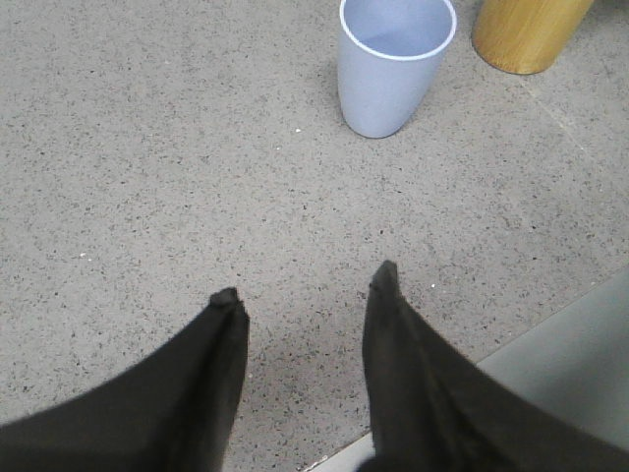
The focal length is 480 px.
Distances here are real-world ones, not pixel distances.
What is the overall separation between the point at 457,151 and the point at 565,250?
11.2cm

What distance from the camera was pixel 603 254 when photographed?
1.209 ft

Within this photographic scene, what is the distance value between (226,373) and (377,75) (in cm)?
26.3

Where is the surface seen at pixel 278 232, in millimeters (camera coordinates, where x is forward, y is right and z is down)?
(365, -28, 14)

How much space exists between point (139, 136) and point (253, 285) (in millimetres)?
161

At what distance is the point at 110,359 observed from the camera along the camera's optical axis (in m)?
0.318

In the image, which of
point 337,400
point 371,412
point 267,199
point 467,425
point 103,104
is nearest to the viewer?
point 467,425

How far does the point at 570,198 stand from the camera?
0.389 meters

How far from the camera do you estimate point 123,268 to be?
347mm

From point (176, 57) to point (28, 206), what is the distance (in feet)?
0.584

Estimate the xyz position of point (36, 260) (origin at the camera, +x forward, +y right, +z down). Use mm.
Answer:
(347, -199, 33)

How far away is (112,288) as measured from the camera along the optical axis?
0.340 m

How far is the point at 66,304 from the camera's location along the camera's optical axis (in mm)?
333

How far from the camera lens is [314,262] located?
355mm

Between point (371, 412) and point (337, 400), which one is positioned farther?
point (337, 400)

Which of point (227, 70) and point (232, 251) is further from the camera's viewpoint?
point (227, 70)

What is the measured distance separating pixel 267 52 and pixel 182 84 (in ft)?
0.273

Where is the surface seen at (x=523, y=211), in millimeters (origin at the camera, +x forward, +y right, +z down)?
(382, 164, -2)

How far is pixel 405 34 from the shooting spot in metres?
0.371

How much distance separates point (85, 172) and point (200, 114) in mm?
103

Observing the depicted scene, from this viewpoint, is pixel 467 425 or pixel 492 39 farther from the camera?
pixel 492 39

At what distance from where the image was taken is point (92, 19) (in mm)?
454

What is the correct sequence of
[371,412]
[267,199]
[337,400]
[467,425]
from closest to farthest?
[467,425], [371,412], [337,400], [267,199]
